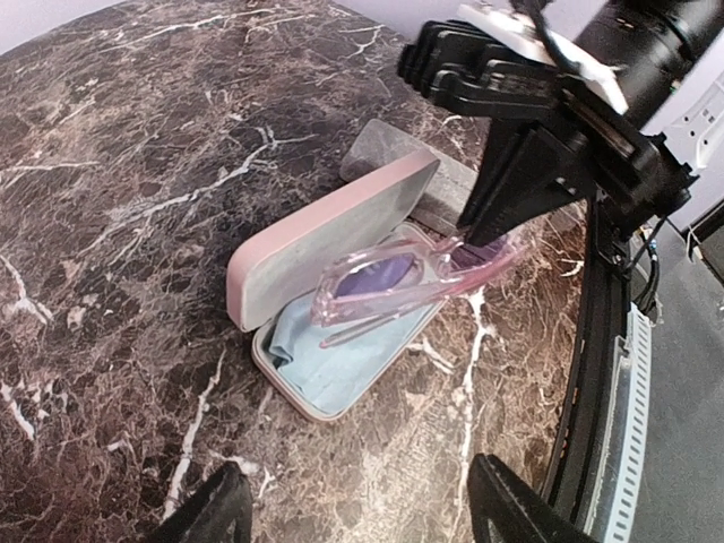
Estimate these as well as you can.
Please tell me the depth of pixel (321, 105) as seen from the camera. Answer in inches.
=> Approximately 14.8 in.
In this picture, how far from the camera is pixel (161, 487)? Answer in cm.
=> 16.8 cm or so.
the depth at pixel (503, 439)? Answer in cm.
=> 24.7 cm from the camera.
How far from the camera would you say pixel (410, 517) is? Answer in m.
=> It's roughly 0.201 m from the lens.
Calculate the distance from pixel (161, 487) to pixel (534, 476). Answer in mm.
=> 249 mm or so.
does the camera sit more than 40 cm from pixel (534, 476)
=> no
